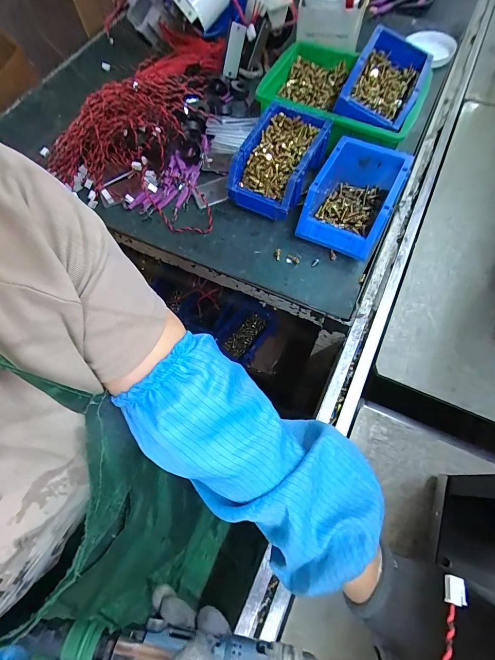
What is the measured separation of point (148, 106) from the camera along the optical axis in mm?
517

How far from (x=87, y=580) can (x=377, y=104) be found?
76.1 cm

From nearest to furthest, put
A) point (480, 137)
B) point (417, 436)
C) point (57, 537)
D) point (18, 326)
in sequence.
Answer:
point (18, 326) → point (57, 537) → point (417, 436) → point (480, 137)

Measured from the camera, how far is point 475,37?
3.105ft

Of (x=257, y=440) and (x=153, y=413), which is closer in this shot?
(x=153, y=413)

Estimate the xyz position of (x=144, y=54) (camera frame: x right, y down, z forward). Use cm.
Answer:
(-21.2, -56.7, 66.3)

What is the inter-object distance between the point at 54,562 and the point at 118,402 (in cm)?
15.0

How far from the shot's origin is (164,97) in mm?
548

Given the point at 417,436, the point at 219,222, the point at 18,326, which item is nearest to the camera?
the point at 18,326

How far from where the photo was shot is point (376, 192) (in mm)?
510

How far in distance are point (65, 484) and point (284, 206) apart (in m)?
0.416

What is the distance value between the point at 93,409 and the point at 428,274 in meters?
0.481

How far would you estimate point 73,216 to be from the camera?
0.201 meters

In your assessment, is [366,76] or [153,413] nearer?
[153,413]

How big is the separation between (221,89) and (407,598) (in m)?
0.784

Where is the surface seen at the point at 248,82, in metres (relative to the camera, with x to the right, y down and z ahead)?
(0.001, -0.474, 0.617)

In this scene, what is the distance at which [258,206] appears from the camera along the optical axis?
0.484 metres

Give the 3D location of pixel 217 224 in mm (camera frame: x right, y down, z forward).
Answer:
(-48, -167, 513)

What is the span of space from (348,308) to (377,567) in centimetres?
28.5

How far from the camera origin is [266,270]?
47.6 centimetres

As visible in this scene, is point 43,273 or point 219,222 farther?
point 219,222

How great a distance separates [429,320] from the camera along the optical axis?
456 mm

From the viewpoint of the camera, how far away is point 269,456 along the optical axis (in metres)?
0.259
